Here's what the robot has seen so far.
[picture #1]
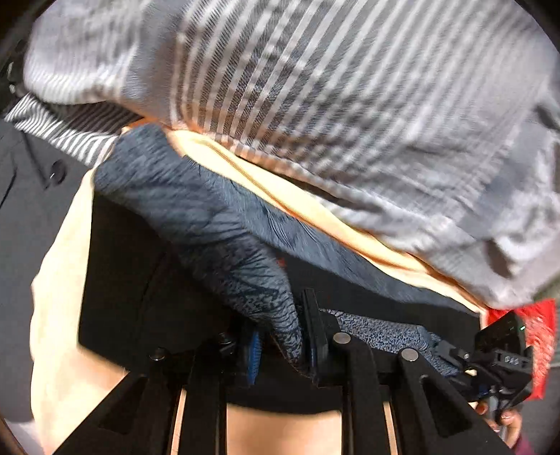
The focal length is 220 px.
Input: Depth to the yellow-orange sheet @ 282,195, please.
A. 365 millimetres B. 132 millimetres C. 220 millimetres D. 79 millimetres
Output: C
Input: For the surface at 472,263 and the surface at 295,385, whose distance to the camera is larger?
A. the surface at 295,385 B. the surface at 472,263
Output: B
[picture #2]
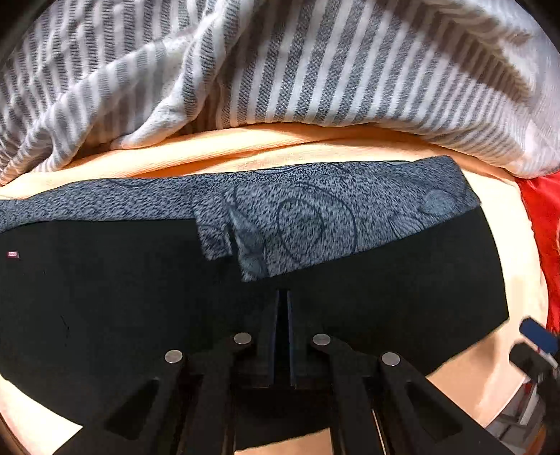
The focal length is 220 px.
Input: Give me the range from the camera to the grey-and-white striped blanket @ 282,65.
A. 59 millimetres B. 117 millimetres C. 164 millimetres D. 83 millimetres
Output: B
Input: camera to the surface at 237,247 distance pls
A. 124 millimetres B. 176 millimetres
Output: A
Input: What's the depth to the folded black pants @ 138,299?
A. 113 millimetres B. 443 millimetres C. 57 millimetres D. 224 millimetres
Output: A
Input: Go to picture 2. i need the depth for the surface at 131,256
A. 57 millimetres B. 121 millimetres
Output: B
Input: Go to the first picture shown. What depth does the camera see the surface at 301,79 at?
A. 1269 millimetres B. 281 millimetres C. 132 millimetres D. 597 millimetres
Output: C
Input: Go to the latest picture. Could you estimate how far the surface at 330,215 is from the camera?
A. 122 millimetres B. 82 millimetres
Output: A
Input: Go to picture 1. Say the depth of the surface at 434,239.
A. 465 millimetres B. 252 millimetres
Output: B
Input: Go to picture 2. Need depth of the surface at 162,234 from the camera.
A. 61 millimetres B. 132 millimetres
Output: B
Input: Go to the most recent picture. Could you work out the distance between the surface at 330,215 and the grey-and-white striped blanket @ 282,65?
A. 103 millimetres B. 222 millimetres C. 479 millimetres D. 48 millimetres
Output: A
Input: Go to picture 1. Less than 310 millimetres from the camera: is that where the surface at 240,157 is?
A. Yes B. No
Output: A
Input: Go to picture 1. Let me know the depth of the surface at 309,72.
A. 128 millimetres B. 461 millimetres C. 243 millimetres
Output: A
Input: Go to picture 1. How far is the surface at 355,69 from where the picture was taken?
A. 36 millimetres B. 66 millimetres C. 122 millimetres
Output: C
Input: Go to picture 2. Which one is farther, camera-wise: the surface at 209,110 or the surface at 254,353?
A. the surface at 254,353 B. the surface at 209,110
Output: B
